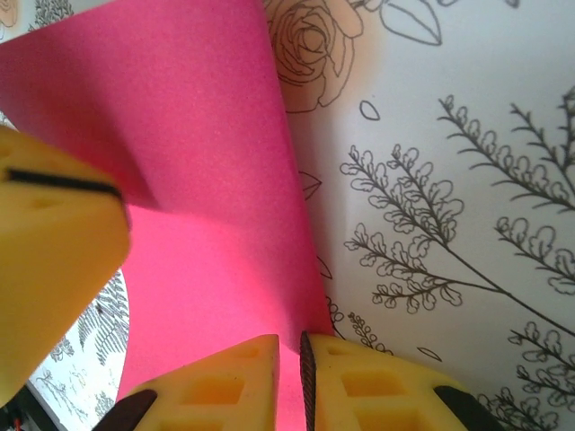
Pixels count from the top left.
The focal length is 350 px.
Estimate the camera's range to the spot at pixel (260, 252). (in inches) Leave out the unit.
3.5

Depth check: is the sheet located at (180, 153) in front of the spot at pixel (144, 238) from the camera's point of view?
Yes.

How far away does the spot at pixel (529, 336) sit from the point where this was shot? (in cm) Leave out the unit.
6.0

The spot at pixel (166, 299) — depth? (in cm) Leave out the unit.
12.5

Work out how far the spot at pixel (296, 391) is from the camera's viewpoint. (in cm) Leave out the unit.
10.0

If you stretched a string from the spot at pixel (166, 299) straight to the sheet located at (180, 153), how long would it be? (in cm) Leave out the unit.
6.3

